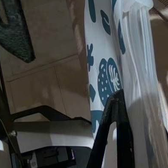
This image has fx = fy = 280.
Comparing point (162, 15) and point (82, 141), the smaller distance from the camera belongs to point (162, 15).
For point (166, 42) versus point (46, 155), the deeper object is point (46, 155).
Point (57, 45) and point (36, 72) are 0.139 m apart.
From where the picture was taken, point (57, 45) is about 1.159 m away.
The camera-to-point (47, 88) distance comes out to 1.105 m.
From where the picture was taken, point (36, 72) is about 1.143 m away.
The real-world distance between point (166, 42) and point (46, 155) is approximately 0.603 m.
